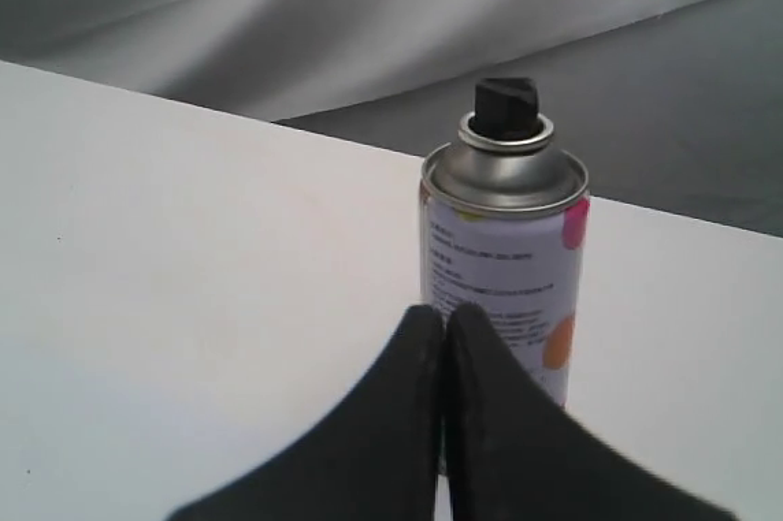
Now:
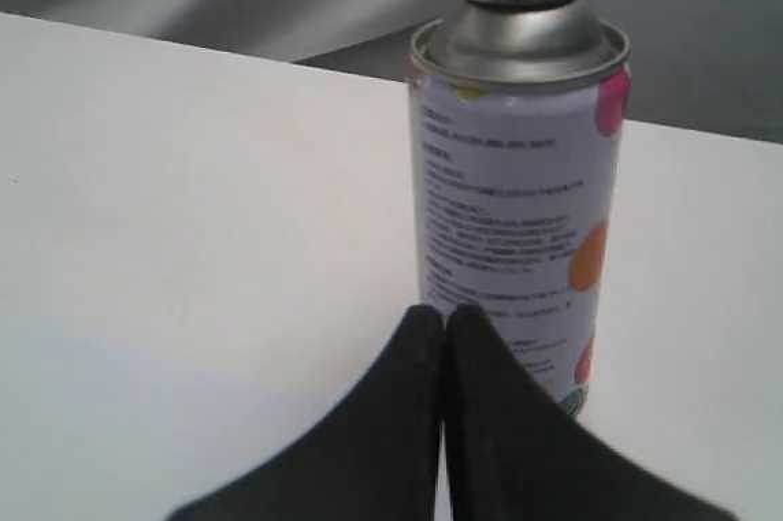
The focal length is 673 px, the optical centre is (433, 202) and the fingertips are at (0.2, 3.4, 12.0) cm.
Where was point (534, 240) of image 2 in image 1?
[515, 329]
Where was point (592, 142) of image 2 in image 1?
[560, 255]
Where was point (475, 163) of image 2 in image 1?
[471, 268]
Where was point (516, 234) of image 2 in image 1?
[501, 324]
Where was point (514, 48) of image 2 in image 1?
[501, 183]
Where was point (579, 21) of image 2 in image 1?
[550, 163]
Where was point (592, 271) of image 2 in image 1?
[561, 354]
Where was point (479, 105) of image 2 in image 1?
[474, 226]
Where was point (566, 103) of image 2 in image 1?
[540, 226]
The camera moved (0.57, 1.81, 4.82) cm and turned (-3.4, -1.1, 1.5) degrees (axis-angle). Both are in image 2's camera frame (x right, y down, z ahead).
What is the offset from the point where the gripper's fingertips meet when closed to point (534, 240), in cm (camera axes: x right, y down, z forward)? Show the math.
Same point in image 1: (515, 329)
Lens distortion: small
Corrected for the turn = (515, 329) rotated by (3.4, 1.1, -1.5) degrees = (530, 286)
Shift in y = 286 - 240 = 46 px
Pixels from centre = 286 - 202 = 84 px
Depth = (focal length * move down - pixels from centre * move ahead) / shift = (673 * 1.81 - 84 * 4.82) / 46 = (1218.13 - 404.88) / 46 = 813.25 / 46 = 17.7 cm
Right of the camera = (x - centre x) * depth / focal length = (534 - 433) * 17.7 / 673 = 2.7 cm
Down from the camera = (y - centre y) * depth / focal length = (240 - 202) * 17.7 / 673 = 1.0 cm
From the fingertips = (right, down, depth) - fingertips = (2.7, 1.0, 17.7) - (0.2, 3.4, 12.0) = (2.5, -2.4, 5.7) cm
Would the fingertips close on that exact spot? no
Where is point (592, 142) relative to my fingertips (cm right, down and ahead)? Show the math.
Same point in image 1: (560, 255)
Lens distortion: small
Corrected for the turn = (560, 255) rotated by (3.4, 1.1, -1.5) degrees = (574, 212)
Shift in y = 212 - 142 = 70 px
Pixels from centre = 212 - 202 = 10 px
Depth = (focal length * move down - pixels from centre * move ahead) / shift = (673 * 1.81 - 10 * 4.82) / 70 = (1218.13 - 48.2) / 70 = 1169.93 / 70 = 16.7 cm
Right of the camera = (x - centre x) * depth / focal length = (592 - 433) * 16.7 / 673 = 3.9 cm
Down from the camera = (y - centre y) * depth / focal length = (142 - 202) * 16.7 / 673 = -1.5 cm
From the fingertips = (right, down, depth) - fingertips = (3.9, -1.5, 16.7) - (0.2, 3.4, 12.0) = (3.7, -4.9, 4.7) cm
Would the fingertips close on that exact spot? no
